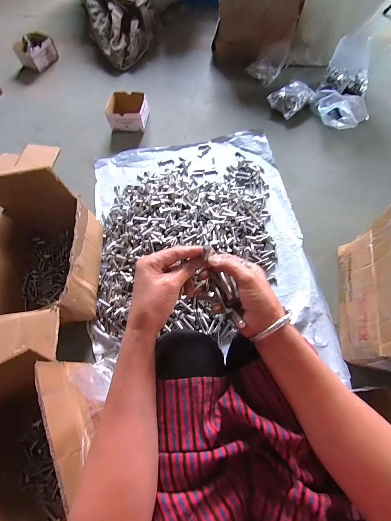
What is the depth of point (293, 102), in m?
1.004
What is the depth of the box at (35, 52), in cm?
124.2
